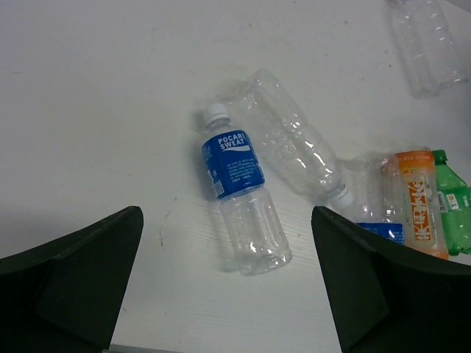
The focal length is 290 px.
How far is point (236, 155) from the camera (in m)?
0.321
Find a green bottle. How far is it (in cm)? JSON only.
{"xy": [453, 190], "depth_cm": 41.6}
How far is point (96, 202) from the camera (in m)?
0.324
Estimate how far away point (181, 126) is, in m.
0.368
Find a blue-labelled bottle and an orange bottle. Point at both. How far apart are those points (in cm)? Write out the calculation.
Blue-labelled bottle: pixel (259, 240), depth ~ 36.6 cm
Orange bottle: pixel (422, 227), depth ~ 38.4 cm
Difference across the image ~ 22.2 cm
Depth difference = 38.4 - 36.6 = 1.8 cm
Total distance = sqrt(difference across the image**2 + depth difference**2) = sqrt(22.2**2 + 1.8**2) = 22.3 cm
